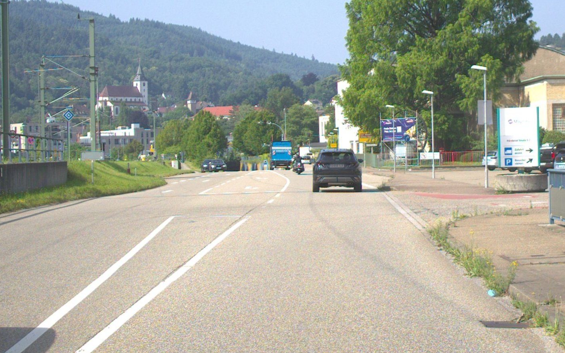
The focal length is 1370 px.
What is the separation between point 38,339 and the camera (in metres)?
11.5

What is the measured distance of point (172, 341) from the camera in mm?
11570

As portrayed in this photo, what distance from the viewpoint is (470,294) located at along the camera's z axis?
1549 cm

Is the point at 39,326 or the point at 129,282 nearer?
the point at 39,326

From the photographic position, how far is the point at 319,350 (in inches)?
430

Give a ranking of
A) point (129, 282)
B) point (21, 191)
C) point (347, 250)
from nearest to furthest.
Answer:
point (129, 282), point (347, 250), point (21, 191)

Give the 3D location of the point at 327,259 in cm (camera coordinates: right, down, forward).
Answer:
(67, 123, 2044)

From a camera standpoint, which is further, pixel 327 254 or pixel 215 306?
pixel 327 254

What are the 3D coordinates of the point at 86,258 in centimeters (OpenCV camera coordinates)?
(-290, 120, 2041)

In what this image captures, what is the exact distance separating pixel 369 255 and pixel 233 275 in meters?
3.93

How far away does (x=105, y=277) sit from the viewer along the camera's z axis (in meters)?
17.4

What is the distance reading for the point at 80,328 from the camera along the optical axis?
40.2 feet

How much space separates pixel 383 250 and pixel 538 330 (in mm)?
9883

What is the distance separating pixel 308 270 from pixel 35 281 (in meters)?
3.72

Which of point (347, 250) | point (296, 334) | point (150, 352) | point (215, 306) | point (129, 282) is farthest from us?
point (347, 250)

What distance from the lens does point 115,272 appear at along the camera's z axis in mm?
17934

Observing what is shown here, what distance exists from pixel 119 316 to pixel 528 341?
3.97 meters

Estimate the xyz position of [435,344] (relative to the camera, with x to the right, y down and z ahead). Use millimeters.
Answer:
(1264, 1378, 11317)

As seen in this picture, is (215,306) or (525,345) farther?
(215,306)

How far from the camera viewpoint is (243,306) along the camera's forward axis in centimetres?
1413

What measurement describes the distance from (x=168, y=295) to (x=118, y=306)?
1.09 m

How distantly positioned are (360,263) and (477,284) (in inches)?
126

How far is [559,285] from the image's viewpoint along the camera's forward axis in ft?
48.7
